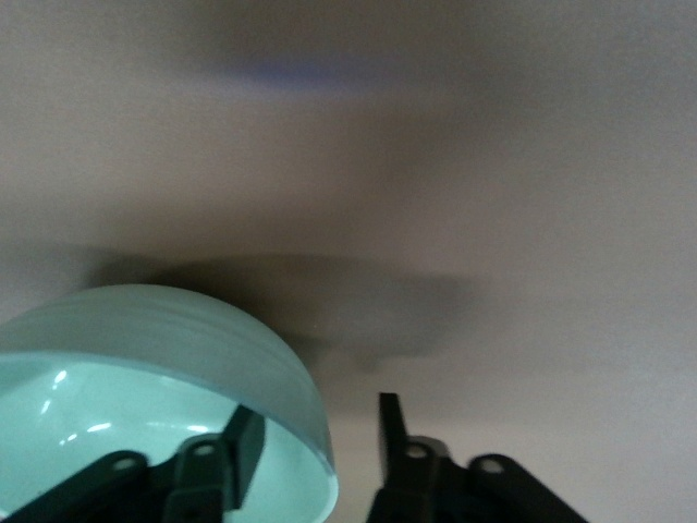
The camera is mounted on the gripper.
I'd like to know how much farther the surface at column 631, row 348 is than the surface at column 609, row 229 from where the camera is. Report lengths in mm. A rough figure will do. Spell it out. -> thirty-five millimetres
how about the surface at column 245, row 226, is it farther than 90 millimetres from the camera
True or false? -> true
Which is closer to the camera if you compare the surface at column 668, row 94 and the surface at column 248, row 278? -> the surface at column 668, row 94
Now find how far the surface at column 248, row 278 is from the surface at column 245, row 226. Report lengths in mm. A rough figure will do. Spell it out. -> twenty-three millimetres
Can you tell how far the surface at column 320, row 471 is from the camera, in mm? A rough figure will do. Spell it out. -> one hundred fifty millimetres
